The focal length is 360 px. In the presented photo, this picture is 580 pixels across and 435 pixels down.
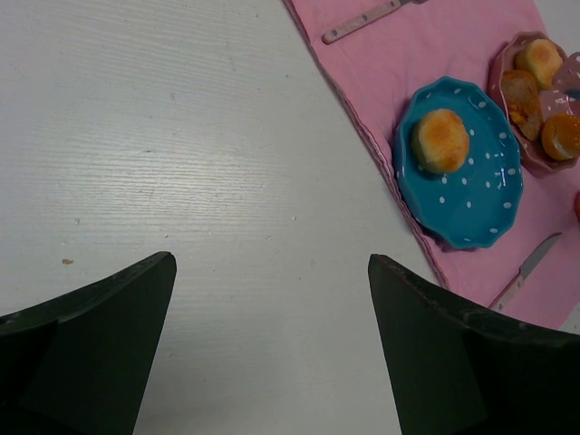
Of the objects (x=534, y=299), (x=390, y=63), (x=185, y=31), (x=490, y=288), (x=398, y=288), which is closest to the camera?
(x=398, y=288)

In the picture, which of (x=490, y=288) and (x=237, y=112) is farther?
(x=490, y=288)

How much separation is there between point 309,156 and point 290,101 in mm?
55

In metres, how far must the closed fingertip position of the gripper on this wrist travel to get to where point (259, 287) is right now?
0.17

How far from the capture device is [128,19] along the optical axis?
288 millimetres

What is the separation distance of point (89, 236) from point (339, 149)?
0.781 feet

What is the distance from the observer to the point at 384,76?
38.7cm

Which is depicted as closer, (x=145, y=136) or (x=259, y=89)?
(x=145, y=136)

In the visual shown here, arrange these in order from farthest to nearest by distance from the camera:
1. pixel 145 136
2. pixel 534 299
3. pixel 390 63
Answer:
pixel 534 299 > pixel 390 63 > pixel 145 136

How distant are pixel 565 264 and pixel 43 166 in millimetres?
623

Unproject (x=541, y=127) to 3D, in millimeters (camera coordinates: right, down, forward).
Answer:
(342, -124, 466)

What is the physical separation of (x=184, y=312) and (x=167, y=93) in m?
0.18

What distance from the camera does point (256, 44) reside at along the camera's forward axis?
0.33 m

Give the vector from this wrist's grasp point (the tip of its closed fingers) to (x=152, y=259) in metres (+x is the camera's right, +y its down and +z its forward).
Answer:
(-0.043, -0.002, -0.017)

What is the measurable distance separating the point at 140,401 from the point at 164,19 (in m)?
0.30

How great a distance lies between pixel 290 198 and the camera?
332 mm

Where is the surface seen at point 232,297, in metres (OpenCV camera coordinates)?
(-0.043, 0.065, 0.301)

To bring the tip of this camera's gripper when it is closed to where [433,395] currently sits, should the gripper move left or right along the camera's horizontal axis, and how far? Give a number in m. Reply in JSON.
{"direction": "right", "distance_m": 0.043}

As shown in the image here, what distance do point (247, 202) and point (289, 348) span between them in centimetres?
13.5

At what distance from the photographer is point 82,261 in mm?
258

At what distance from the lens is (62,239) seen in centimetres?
25.5

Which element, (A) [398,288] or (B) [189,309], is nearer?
(A) [398,288]

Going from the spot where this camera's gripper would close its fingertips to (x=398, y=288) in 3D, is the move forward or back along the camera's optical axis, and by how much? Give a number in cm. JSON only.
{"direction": "back", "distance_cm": 3.4}

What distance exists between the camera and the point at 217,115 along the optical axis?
1.022 feet

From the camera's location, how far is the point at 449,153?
35.9 centimetres

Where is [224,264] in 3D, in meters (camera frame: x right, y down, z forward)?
(-0.050, 0.036, 0.301)

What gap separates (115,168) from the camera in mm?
274
